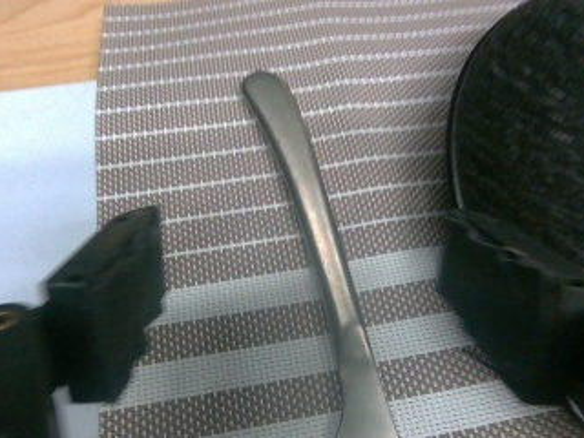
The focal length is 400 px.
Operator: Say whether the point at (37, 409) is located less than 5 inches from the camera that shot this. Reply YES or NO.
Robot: YES.
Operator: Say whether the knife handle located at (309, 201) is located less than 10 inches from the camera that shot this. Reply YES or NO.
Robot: YES.
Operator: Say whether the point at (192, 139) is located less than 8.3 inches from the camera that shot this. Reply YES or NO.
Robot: YES.
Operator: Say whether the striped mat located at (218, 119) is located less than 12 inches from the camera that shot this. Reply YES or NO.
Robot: YES.
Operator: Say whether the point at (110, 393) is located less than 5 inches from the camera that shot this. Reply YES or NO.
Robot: YES.
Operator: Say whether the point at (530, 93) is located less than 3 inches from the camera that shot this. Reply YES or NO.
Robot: NO.
